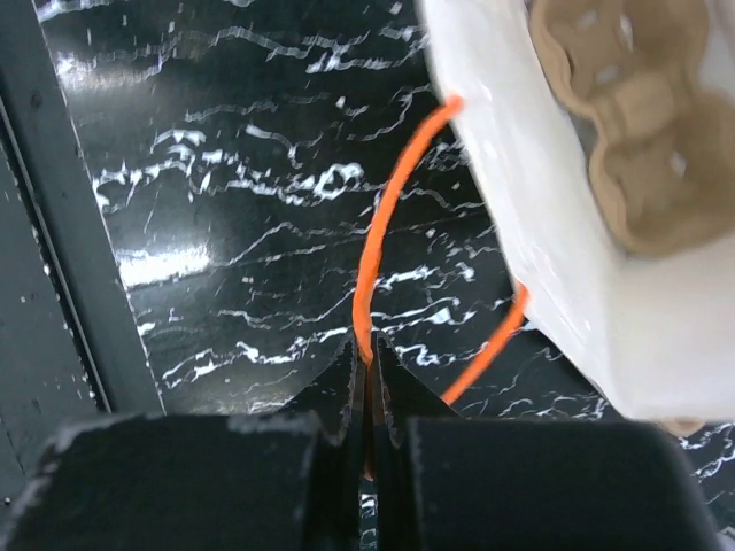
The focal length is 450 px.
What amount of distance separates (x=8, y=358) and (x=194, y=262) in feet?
0.479

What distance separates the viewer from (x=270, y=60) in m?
0.346

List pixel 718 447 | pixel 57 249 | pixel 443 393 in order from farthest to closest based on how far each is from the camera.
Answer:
pixel 718 447 → pixel 443 393 → pixel 57 249

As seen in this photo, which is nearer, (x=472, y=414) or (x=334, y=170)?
(x=334, y=170)

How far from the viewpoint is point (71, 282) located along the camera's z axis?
1.093ft

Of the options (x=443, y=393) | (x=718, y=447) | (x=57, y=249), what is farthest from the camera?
(x=718, y=447)

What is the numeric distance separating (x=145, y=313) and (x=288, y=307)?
0.366ft

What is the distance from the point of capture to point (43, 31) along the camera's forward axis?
300 millimetres

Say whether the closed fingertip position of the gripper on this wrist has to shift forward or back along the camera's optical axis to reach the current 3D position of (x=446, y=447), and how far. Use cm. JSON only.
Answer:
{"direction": "back", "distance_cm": 11.7}

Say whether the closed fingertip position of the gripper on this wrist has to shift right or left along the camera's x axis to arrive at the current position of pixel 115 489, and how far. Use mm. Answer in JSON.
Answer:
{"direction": "left", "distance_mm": 16}

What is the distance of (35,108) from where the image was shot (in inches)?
12.12

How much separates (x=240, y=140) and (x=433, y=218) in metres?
0.177

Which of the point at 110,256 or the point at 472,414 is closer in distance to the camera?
the point at 110,256

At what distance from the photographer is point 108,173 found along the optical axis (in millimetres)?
325

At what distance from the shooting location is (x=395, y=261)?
15.94 inches

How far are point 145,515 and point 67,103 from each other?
371 millimetres

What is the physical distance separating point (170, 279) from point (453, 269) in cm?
24.5

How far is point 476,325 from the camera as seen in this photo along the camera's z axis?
0.442 metres

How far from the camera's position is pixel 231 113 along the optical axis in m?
0.344

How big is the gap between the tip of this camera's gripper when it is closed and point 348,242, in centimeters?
24.6

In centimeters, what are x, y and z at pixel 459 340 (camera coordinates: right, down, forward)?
(8.6, 5.9, 43.9)

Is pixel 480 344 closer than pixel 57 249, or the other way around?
pixel 57 249

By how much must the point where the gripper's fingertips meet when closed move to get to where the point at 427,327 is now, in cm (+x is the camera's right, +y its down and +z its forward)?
(5.4, 2.5, 27.7)

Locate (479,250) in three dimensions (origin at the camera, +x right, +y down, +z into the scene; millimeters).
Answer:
(103, -28, 430)

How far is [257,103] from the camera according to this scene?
1.143 ft

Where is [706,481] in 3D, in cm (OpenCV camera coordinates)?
(44.8, 26.9, 59.5)

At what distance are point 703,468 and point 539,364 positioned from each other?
1.074 ft
